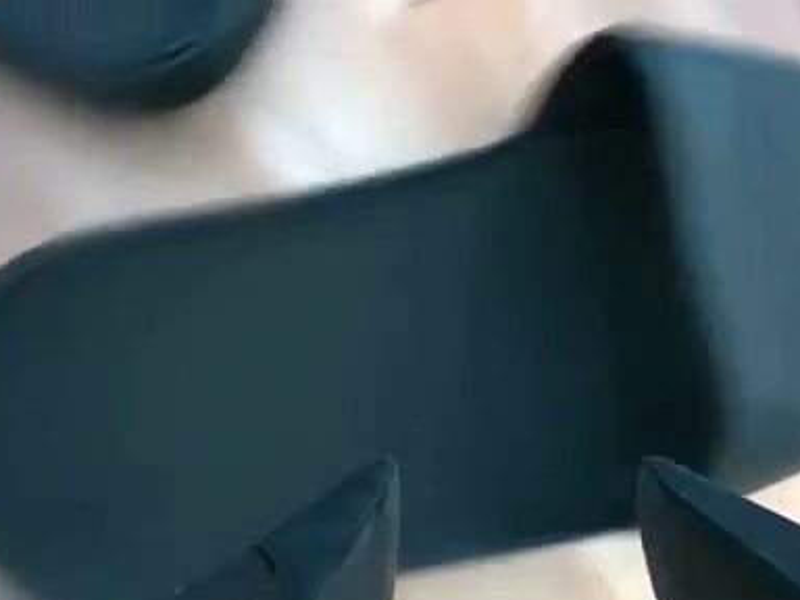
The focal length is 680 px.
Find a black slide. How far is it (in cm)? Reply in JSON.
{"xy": [634, 282], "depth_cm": 16.5}
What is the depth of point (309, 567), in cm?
7.0
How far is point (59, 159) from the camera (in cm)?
15.2
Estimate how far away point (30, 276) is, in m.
0.14
